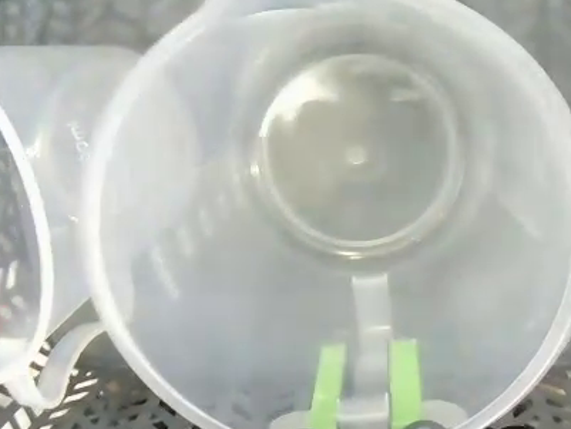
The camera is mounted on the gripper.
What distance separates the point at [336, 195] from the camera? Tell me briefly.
Estimated at 19cm.
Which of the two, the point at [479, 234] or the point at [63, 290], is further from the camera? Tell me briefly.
The point at [479, 234] is the farther one.
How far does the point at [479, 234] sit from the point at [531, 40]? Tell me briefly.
Approximately 9cm.
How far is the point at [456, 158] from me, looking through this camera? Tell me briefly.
17cm, roughly.
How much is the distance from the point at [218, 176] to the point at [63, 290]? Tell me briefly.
Straight line: 6cm.
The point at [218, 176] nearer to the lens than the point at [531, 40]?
Yes.
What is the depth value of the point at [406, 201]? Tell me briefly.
The camera is 18cm from the point at [406, 201].
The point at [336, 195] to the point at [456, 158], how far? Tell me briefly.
About 5cm, straight-line.
